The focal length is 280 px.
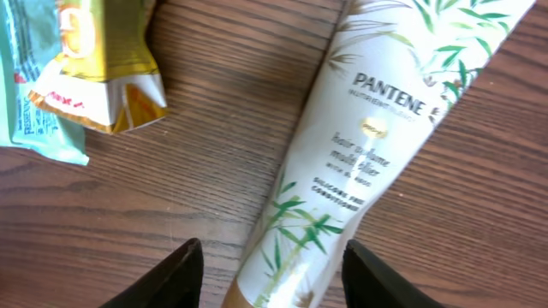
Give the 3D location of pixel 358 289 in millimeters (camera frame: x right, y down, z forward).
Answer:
(25, 39, 80)

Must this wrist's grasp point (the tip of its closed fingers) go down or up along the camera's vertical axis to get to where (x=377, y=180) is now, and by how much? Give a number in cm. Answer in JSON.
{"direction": "up", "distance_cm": 2.3}

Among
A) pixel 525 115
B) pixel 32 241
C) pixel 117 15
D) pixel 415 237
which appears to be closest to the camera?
pixel 117 15

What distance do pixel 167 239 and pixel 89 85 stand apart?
12.0 cm

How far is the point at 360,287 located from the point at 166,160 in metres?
0.136

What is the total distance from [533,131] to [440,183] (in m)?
0.052

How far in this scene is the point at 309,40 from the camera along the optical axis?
146 millimetres

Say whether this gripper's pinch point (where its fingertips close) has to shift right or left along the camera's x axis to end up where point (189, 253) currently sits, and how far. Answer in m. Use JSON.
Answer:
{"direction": "left", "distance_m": 0.024}

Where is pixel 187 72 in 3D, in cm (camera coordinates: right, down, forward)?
(-4.8, -4.6, 15.8)

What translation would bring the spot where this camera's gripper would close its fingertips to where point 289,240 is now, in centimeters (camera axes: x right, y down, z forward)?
(0.9, 0.6, 3.5)

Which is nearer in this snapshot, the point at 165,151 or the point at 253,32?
the point at 253,32

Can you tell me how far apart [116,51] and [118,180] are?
10.0 cm

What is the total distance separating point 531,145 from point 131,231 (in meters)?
0.245

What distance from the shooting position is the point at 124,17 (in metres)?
0.113

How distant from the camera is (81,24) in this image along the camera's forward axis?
0.318 ft

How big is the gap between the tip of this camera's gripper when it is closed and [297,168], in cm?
4.7

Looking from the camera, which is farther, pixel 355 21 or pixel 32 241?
pixel 32 241

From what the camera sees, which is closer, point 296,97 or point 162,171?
point 296,97

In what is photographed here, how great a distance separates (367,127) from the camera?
0.390ft

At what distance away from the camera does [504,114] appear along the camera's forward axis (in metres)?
0.143

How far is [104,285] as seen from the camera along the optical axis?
207 millimetres

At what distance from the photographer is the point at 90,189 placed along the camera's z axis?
0.611ft

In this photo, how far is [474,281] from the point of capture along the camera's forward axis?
168 mm

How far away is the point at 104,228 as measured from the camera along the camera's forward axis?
7.60 inches

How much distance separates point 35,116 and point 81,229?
0.091 m

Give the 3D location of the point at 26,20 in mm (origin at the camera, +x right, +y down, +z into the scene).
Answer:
(-122, -66, 138)

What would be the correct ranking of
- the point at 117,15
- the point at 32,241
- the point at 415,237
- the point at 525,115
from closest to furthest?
the point at 117,15
the point at 525,115
the point at 415,237
the point at 32,241
